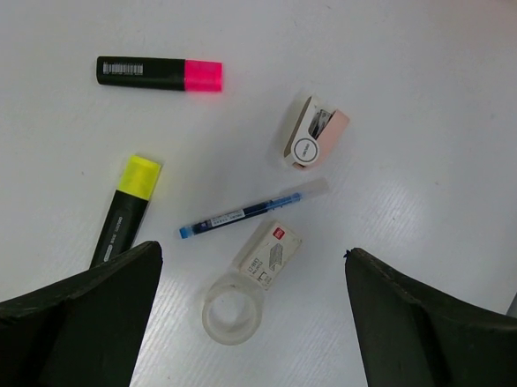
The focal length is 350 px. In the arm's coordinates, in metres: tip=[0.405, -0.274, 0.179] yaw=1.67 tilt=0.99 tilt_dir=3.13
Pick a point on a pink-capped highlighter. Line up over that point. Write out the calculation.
Pink-capped highlighter: pixel (140, 72)
Going straight down, the gripper lands at: (230, 251)
Gap right in the picture ≈ -0.080 m
Gap up in the picture ≈ 0.149 m
Picture right, in the arm's axes = (cos(yaw), sin(yaw)) = (cos(1.67), sin(1.67)) = (-0.099, 0.995)
Picture up, in the arm's axes = (-sin(yaw), cos(yaw)) = (-0.995, -0.099)
Move = gap right × picture right + gap up × picture up = -0.080 × (-0.099, 0.995) + 0.149 × (-0.995, -0.099) = (-0.140, -0.094) m
New position = tip + move = (0.405, -0.274) + (-0.140, -0.094) = (0.265, -0.368) m
Length of the move = √((-0.140)² + (-0.094)²) = 0.169 m
Already lined up (within 0.02 m)? 0.169 ≥ 0.02, so no
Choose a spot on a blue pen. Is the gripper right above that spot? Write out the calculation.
Blue pen: pixel (262, 207)
Going straight down, the gripper lands at: (230, 251)
Gap right in the picture ≈ 0.027 m
Gap up in the picture ≈ 0.039 m
Picture right, in the arm's axes = (cos(yaw), sin(yaw)) = (cos(1.67), sin(1.67)) = (-0.099, 0.995)
Picture up, in the arm's axes = (-sin(yaw), cos(yaw)) = (-0.995, -0.099)
Move = gap right × picture right + gap up × picture up = 0.027 × (-0.099, 0.995) + 0.039 × (-0.995, -0.099) = (-0.041, 0.023) m
New position = tip + move = (0.405, -0.274) + (-0.041, 0.023) = (0.364, -0.251) m
Length of the move = √((-0.041)² + 0.023²) = 0.047 m
Lined up (within 0.02 m)? 0.047 ≥ 0.02, so no
